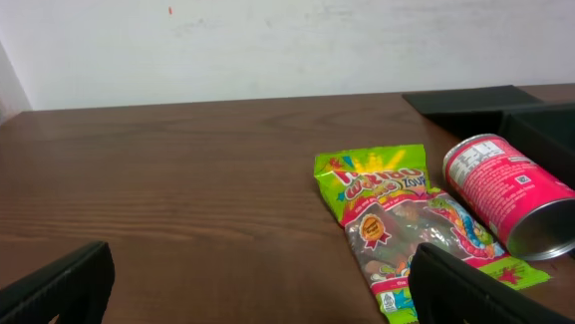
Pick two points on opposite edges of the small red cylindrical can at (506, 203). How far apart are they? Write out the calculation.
Actual size: about 6.3 cm
Endpoints: (485, 222), (544, 170)
Apparent size = sqrt((544 - 485)^2 + (222 - 170)^2) = 79 px
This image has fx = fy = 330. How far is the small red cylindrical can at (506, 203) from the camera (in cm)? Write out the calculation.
Depth = focal length * actual size / apparent size = 330 * 6.3 / 79 = 26.3 cm
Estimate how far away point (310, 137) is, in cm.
48.3
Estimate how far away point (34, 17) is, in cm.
59.9
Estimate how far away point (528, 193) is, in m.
0.257
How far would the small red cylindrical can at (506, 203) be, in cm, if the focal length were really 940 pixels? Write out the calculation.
Depth = focal length * actual size / apparent size = 940 * 6.3 / 79 = 75.0 cm
